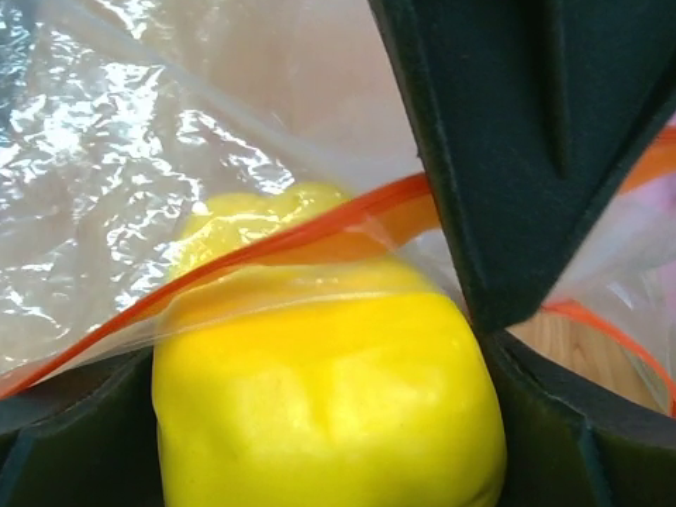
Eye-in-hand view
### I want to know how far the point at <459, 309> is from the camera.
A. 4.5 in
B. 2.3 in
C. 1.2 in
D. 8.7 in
A

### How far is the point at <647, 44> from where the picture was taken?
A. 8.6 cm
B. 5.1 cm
A

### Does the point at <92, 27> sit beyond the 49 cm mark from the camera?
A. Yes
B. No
B

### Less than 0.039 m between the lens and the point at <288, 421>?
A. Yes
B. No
B

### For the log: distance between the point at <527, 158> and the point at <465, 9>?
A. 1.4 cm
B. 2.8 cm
B

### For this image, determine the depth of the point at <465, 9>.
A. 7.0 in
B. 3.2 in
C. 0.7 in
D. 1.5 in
B

